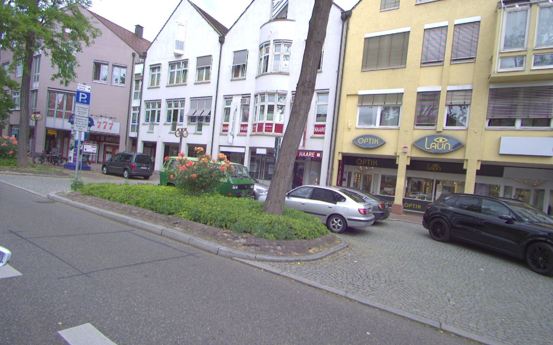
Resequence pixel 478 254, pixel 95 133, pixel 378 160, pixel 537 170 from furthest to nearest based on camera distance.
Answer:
pixel 95 133 > pixel 378 160 > pixel 537 170 > pixel 478 254

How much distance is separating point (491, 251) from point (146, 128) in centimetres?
2826

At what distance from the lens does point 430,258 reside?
7.39m

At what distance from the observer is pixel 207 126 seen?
23723 millimetres

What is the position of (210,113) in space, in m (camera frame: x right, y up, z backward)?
(-5.47, 5.27, -23.32)

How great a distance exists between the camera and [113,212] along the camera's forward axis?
7368mm

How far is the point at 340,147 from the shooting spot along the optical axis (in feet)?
58.2

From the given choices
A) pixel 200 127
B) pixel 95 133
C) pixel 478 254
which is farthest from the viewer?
pixel 95 133

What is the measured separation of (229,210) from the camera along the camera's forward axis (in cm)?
692

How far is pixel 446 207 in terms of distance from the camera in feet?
31.5

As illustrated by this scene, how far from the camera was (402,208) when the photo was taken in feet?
51.7

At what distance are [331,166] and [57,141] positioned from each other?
3372cm

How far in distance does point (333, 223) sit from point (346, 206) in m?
0.73

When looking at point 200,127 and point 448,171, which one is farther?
point 200,127

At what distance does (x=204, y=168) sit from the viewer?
8.11 meters

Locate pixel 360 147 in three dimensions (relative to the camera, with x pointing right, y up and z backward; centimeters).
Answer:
(499, 193, -1721)

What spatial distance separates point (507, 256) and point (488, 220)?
1313 millimetres

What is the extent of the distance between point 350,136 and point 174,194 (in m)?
12.3

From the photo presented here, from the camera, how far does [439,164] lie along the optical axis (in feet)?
55.6

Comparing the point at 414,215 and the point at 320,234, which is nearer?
the point at 320,234

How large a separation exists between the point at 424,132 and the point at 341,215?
929 centimetres

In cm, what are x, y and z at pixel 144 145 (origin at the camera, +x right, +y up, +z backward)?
(-1342, 339, -2855)

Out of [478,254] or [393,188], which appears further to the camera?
[393,188]
